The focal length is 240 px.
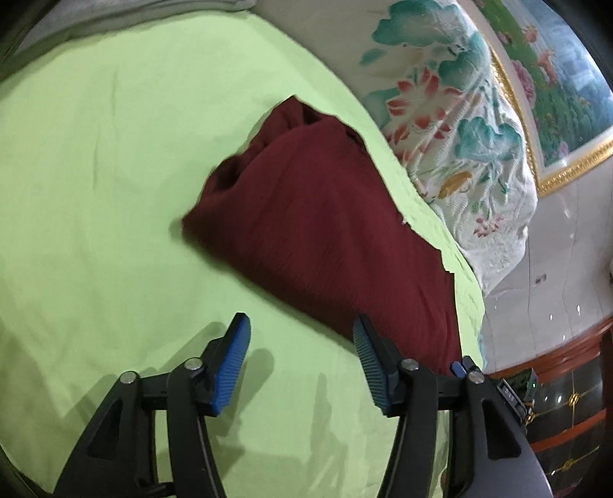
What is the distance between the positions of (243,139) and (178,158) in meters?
0.074

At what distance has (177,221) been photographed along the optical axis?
5.22 inches

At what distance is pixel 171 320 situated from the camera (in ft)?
0.371

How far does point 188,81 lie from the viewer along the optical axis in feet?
0.528

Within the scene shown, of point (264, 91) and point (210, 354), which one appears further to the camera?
point (264, 91)

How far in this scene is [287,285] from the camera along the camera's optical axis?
162mm

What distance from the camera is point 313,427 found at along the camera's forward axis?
150mm

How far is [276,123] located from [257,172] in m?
0.092

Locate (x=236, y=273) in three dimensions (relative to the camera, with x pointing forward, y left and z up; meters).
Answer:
(0.154, 0.043, -0.012)

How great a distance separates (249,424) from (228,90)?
296 millimetres

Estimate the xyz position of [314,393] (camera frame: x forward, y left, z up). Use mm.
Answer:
(163, -10, -108)

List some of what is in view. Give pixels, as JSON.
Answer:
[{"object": "bed", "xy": [96, 192]}, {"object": "lime-green cotton bedsheet", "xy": [96, 161]}, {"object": "maroon sweater", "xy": [326, 230]}]

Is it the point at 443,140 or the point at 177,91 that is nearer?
the point at 177,91

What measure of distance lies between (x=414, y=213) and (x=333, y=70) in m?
0.346

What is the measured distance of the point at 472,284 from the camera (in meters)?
0.693

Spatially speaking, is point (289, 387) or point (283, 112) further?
point (283, 112)

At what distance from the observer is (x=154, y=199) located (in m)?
0.124

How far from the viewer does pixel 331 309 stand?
17.9cm
